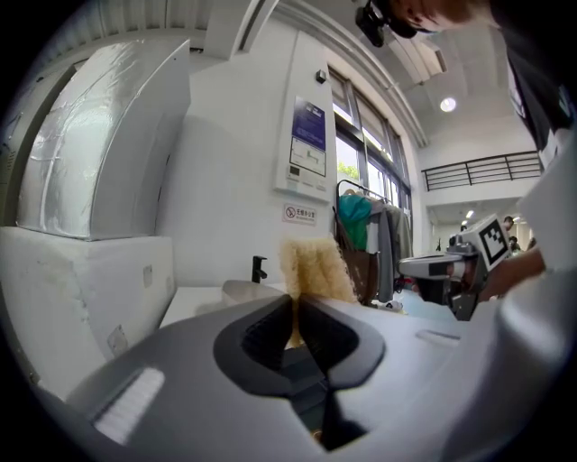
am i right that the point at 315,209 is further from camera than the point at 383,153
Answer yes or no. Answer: No.
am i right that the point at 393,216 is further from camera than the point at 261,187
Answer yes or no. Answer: Yes.
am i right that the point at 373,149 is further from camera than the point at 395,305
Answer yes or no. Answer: Yes.
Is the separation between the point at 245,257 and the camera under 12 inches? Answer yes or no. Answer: No.
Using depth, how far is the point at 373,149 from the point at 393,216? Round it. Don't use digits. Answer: Sixty-four inches.
